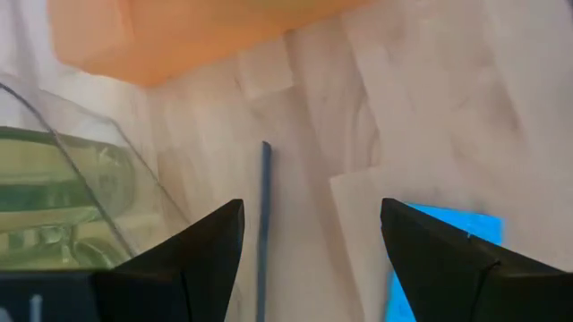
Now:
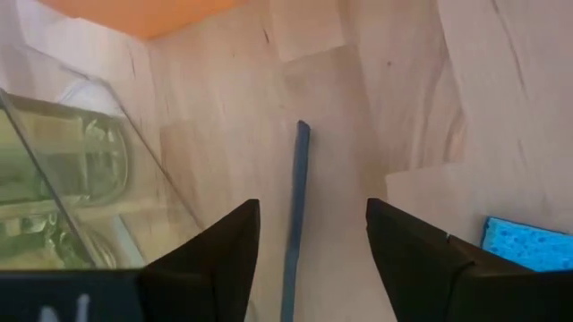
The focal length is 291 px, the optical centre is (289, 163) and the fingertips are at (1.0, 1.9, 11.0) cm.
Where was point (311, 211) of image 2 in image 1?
[276, 210]
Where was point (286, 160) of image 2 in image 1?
[254, 172]
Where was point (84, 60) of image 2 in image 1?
[95, 104]
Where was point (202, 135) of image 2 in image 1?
[190, 157]
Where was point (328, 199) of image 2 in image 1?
[288, 199]
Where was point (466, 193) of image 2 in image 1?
[385, 187]
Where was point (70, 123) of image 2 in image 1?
[86, 152]
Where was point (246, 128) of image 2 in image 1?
[224, 150]
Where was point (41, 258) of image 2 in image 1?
[58, 261]
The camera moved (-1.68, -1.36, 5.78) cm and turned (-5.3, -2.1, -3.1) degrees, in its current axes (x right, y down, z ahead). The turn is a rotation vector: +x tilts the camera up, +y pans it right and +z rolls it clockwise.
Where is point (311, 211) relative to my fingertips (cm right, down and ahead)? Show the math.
Same point in image 1: (276, 210)
Lens distortion: small
Without the rotation = (276, 210) rotated by (5.3, 2.1, 3.1) degrees = (285, 182)
Disparity in y = 182 − 211 = -29 px
Pixels from centre = 182 − 163 = 19 px
Depth = (focal length × move down − pixels from centre × move ahead) / disparity = (291 × (-1.36) − 19 × 5.78) / (-29) = (-395.76 − 109.82) / (-29) = -505.58 / (-29) = 17.4 cm
Right of the camera = (x − centre x) × depth / focal length = (311 − 289) × 17.4 / 291 = 1.3 cm
Down from the camera = (y − centre y) × depth / focal length = (211 − 163) × 17.4 / 291 = 2.9 cm
Offset = (right, down, depth) − fingertips = (1.3, 2.9, 17.4) − (1.0, 1.9, 11.0) = (0.3, 1.0, 6.4) cm
Would closing now pinch that exact spot? no
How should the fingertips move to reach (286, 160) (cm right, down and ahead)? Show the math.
Same point in image 1: (254, 172)
Lens distortion: small
Without the rotation = (254, 172) rotated by (5.3, 2.1, 3.1) degrees = (265, 143)
Disparity in x = 265 − 286 = -21 px
Pixels from centre = 265 − 289 = -24 px
Depth = (focal length × move right − pixels from centre × move ahead) / disparity = (291 × (-1.68) − (-24) × 5.78) / (-21) = (-488.88 − (-138.72)) / (-21) = -350.16 / (-21) = 16.7 cm
Right of the camera = (x − centre x) × depth / focal length = (286 − 289) × 16.7 / 291 = -0.2 cm
Down from the camera = (y − centre y) × depth / focal length = (160 − 163) × 16.7 / 291 = -0.2 cm
Offset = (right, down, depth) − fingertips = (-0.2, -0.2, 16.7) − (1.0, 1.9, 11.0) = (-1.2, -2.1, 5.7) cm
Would closing now pinch that exact spot? no
